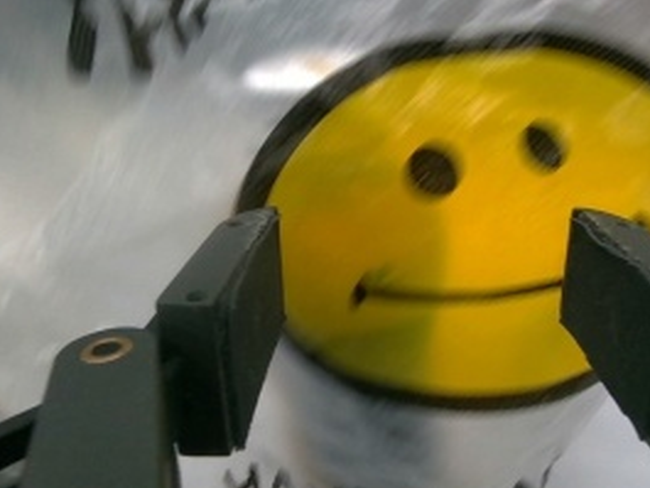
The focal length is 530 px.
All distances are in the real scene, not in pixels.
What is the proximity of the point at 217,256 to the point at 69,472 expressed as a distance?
0.04 metres

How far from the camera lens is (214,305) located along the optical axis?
7.2cm

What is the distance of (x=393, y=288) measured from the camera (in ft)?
0.44

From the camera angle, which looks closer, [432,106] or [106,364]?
[106,364]

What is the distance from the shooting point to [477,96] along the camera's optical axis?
11.7 cm

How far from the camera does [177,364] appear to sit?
0.241 feet

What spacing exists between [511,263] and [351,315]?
42 millimetres

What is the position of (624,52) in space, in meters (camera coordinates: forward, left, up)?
(0.110, -0.067, 0.043)

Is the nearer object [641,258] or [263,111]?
[641,258]

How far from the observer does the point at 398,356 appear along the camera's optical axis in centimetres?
13.7

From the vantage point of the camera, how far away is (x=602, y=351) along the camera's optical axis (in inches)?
3.53

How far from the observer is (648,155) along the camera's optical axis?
11.8 cm

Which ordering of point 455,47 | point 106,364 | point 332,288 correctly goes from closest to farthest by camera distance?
point 106,364 → point 455,47 → point 332,288

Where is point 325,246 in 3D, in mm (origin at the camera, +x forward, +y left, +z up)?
(132, 0, -1)

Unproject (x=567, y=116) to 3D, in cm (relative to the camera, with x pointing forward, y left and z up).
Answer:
(11.7, -5.7, 3.0)

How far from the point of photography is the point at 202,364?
0.244 ft

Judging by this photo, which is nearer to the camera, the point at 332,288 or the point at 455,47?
the point at 455,47

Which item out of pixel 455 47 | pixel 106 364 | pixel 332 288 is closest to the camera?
pixel 106 364

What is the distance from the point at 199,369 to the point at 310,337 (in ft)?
0.22

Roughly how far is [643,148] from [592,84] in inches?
0.81

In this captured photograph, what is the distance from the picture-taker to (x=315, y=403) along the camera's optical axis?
0.479 feet

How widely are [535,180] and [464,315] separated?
0.04m
